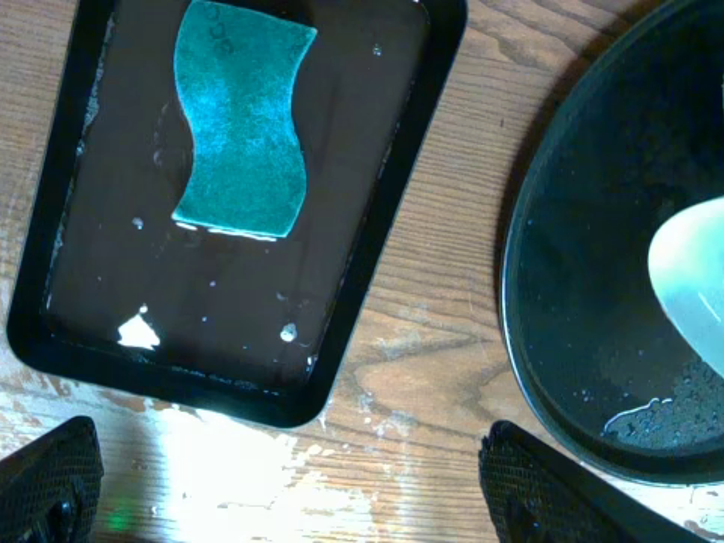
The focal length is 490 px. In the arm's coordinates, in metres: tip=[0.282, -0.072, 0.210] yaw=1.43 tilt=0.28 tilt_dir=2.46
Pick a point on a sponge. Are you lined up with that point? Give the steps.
Sponge: pixel (245, 121)
Where the gripper would land: (239, 251)
Gap right in the picture ≈ 0.002 m
Gap up in the picture ≈ 0.076 m
Picture right, in the arm's axes = (cos(yaw), sin(yaw)) = (cos(1.43), sin(1.43)) = (0.140, 0.990)
Picture up, in the arm's axes = (-sin(yaw), cos(yaw)) = (-0.990, 0.140)
Move = gap right · picture right + gap up · picture up = 0.002 · (0.140, 0.990) + 0.076 · (-0.990, 0.140) = (-0.075, 0.013) m
New position = tip + move = (0.282, -0.072) + (-0.075, 0.013) = (0.207, -0.059) m
Distance to move = √((-0.075)² + 0.013²) = 0.076 m
Lined up (within 0.02 m)? 0.076 ≥ 0.02, so no
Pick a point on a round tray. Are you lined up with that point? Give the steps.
Round tray: pixel (590, 272)
Where the gripper would land: (239, 251)
Gap right in the picture ≈ 0.238 m
Gap up in the picture ≈ -0.016 m
Picture right, in the arm's axes = (cos(yaw), sin(yaw)) = (cos(1.43), sin(1.43)) = (0.140, 0.990)
Picture up, in the arm's axes = (-sin(yaw), cos(yaw)) = (-0.990, 0.140)
Move = gap right · picture right + gap up · picture up = 0.238 · (0.140, 0.990) + (-0.016) · (-0.990, 0.140) = (0.049, 0.233) m
New position = tip + move = (0.282, -0.072) + (0.049, 0.233) = (0.331, 0.161) m
Distance to move = √(0.049² + 0.233²) = 0.238 m
Lined up (within 0.02 m)? 0.238 ≥ 0.02, so no
